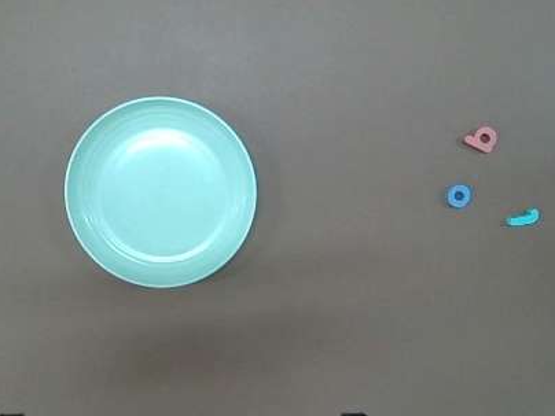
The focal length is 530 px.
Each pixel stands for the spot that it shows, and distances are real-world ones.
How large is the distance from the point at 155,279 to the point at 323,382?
0.228m

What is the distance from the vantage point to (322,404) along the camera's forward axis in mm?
615

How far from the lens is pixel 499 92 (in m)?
0.605

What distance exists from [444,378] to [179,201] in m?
0.368

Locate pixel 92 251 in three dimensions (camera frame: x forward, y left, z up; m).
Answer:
(0.538, 0.193, -0.046)

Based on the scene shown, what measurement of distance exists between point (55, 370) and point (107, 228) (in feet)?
0.575

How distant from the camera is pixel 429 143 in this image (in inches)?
23.65

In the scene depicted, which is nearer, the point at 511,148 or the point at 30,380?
the point at 30,380

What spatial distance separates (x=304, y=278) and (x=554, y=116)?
0.325 m

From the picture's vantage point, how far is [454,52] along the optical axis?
1.947 feet

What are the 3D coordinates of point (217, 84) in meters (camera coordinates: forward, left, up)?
(0.562, 0.064, 0.130)

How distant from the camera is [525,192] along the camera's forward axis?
24.50 inches

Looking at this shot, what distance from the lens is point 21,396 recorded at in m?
0.566

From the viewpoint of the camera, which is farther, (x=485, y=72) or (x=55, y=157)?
(x=485, y=72)

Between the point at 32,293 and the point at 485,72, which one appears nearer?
the point at 32,293

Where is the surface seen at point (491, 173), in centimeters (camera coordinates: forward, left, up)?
(61.4, -23.2, 3.7)

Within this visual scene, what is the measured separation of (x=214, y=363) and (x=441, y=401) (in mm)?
269

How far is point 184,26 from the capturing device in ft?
1.806

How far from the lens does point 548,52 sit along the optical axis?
1.996 feet

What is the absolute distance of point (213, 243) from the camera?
0.565 m

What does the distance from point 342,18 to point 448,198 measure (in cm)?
22.5
